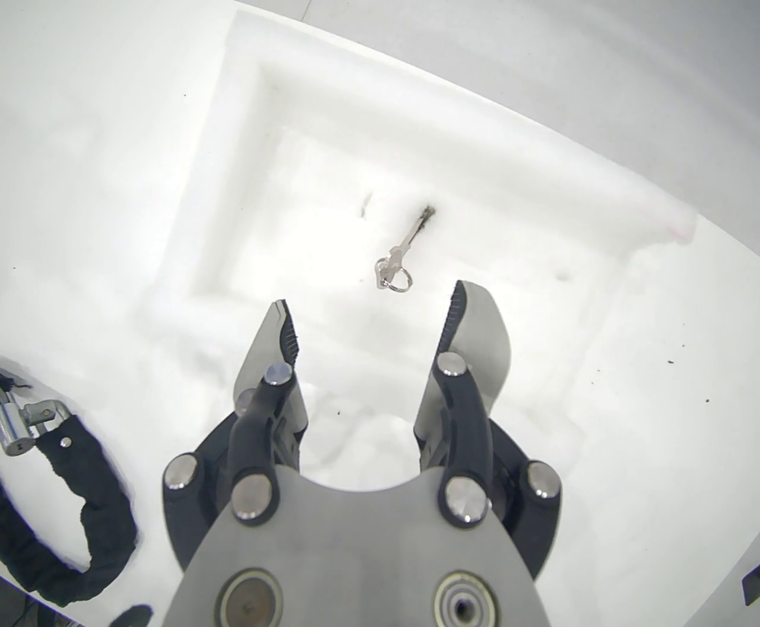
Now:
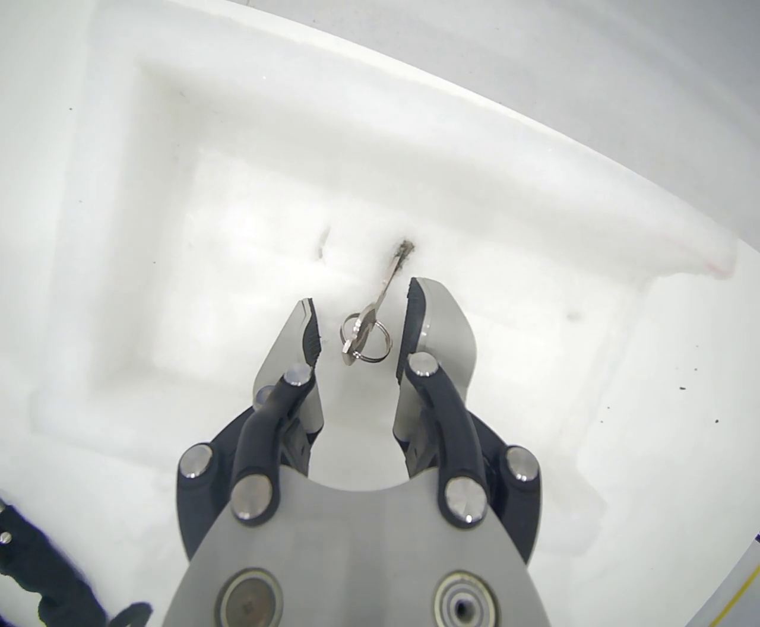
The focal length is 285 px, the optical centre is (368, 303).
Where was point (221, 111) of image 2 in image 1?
[303, 102]
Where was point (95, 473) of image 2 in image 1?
[159, 387]
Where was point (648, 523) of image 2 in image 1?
[640, 496]
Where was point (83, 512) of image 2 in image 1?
[140, 424]
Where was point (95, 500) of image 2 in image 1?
[153, 412]
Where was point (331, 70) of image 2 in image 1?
[385, 76]
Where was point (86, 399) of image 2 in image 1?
[185, 298]
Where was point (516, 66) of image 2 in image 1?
[523, 79]
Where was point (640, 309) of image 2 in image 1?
[624, 278]
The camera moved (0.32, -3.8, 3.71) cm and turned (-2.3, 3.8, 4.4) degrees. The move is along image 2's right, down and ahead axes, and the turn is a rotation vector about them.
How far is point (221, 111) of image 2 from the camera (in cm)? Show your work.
Same point in image 1: (303, 102)
Lens distortion: too large to triangulate
Estimated depth: about 10.5 cm
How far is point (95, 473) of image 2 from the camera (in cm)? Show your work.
Same point in image 1: (159, 387)
Lens distortion: too large to triangulate
Estimated depth: about 16.1 cm
